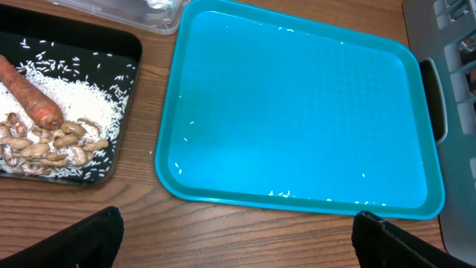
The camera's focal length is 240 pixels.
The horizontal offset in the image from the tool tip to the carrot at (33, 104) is 8.5 inches to the left.
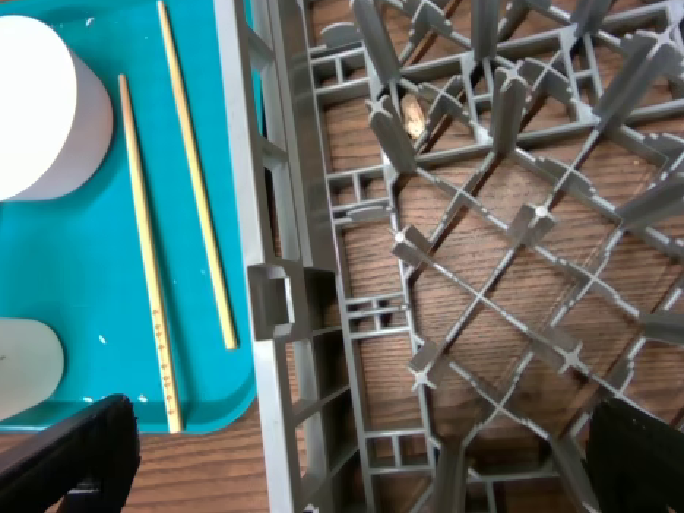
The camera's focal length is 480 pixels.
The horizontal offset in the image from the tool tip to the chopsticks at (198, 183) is 4.2 inches to the left.
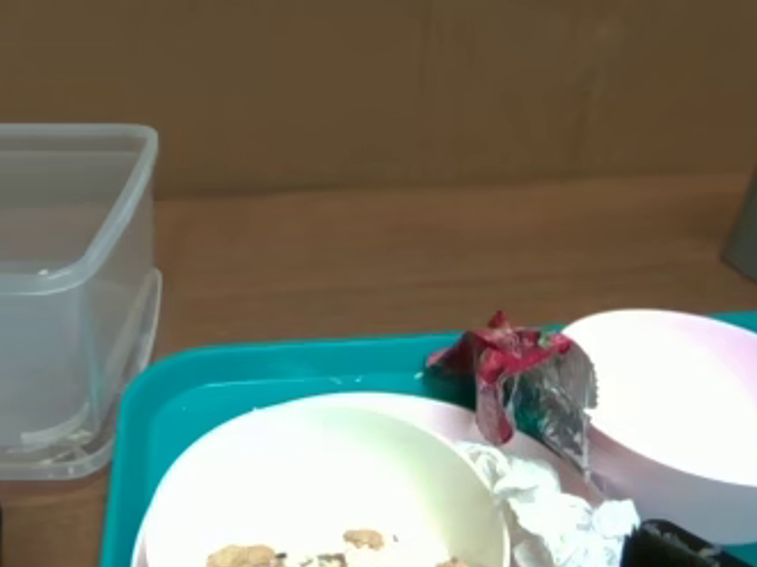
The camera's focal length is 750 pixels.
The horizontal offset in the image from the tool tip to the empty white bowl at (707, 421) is 8.3 inches to the right.
